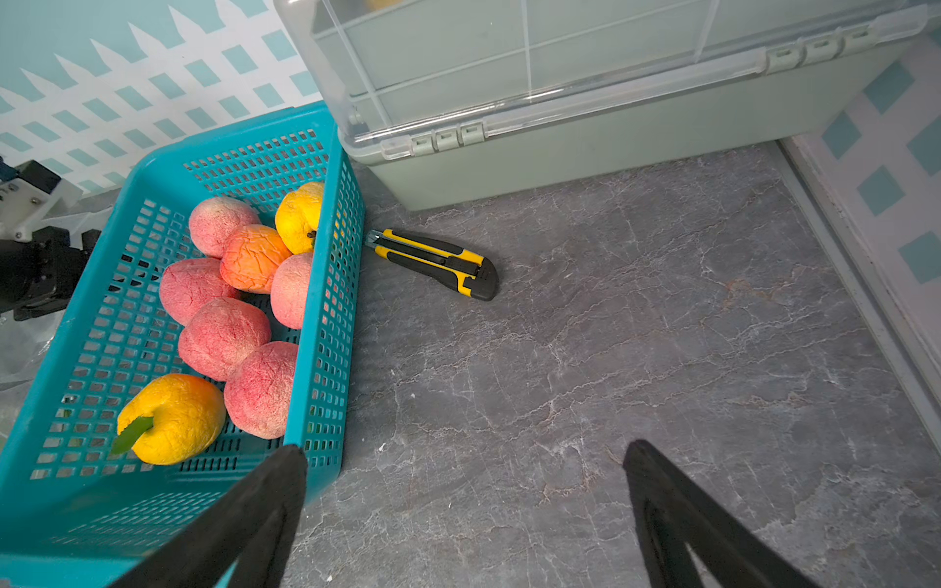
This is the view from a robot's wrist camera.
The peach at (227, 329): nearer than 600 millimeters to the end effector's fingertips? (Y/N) Y.
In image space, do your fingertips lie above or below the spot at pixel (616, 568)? Above.
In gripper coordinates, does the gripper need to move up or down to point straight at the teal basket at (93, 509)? down
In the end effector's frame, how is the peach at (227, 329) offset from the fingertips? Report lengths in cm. left: 21.7, down: 8.0 and forward: 18.6
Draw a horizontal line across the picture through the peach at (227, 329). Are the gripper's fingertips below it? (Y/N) Y.
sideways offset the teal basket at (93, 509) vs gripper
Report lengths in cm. left: 30.3
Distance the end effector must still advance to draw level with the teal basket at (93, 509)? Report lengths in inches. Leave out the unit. 3.9
